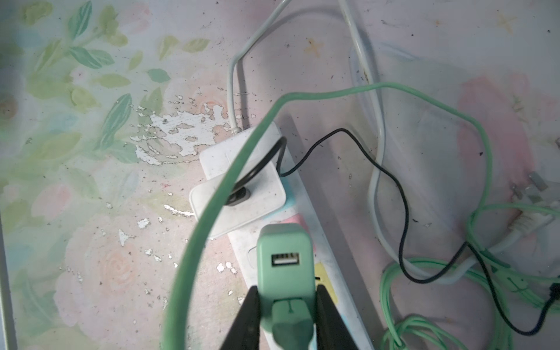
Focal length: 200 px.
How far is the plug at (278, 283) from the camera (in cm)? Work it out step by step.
True span ~ 2.5 cm
Endpoints: (257, 284), (315, 282)
Span in the image = sqrt((315 - 257)**2 + (284 - 282)**2) = 58 px
Distance = focal length * true span / span in the image = 200 * 2.5 / 58 = 8.6 cm
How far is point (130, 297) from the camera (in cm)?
19.6
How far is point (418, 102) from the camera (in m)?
0.214
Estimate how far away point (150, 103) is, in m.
0.219
